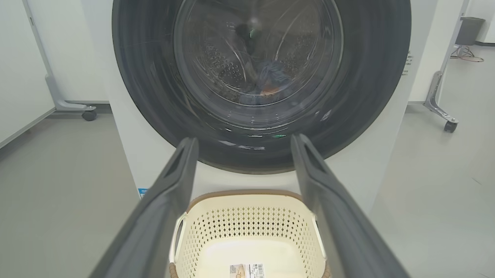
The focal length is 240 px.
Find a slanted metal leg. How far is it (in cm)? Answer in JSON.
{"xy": [429, 103], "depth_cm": 113.3}
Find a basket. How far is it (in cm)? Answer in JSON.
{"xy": [240, 227], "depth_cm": 58.6}
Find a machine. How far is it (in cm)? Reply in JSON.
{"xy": [260, 22], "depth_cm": 44.4}
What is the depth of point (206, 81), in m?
0.489
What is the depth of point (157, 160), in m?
0.535
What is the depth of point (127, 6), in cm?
37.2
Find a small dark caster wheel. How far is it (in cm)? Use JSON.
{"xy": [89, 114], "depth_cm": 105.3}
